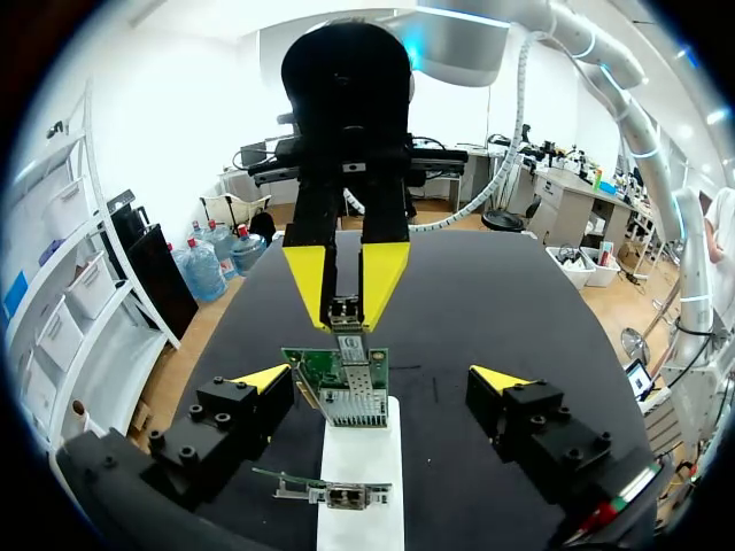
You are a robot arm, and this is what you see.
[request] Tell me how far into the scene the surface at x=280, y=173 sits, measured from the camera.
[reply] 0.136 m
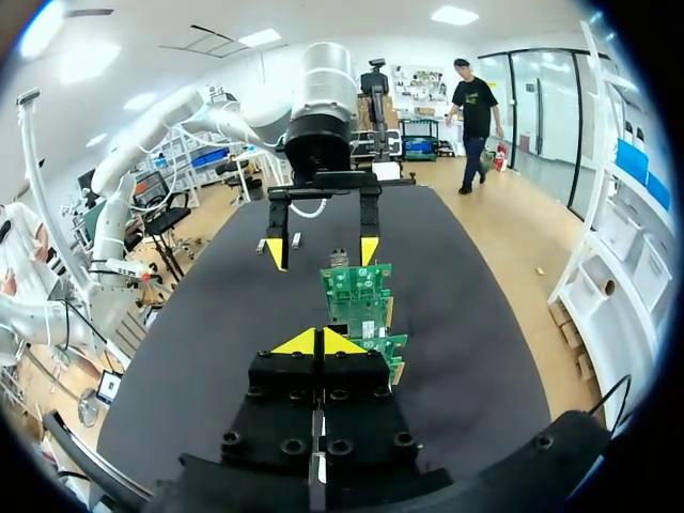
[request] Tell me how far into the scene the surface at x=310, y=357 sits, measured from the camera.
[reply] 0.082 m
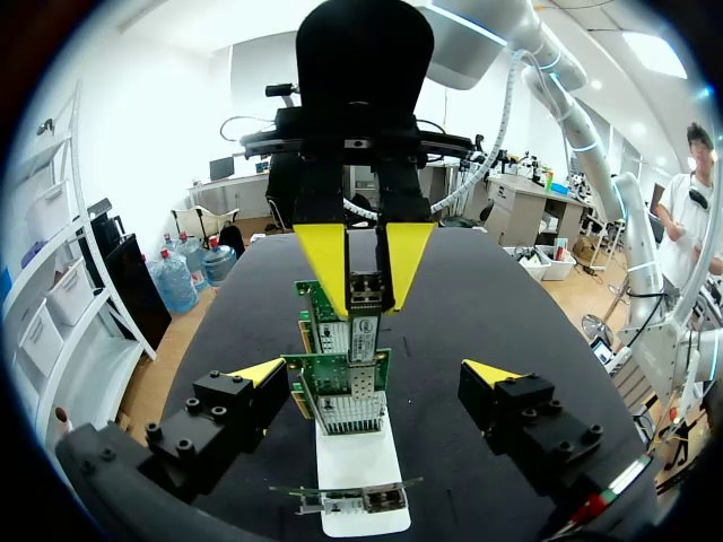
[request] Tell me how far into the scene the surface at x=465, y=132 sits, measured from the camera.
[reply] 2.420 m
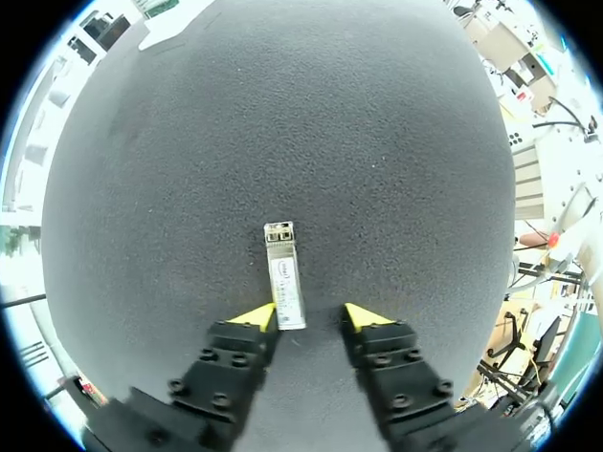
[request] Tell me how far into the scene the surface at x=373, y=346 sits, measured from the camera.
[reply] 0.064 m
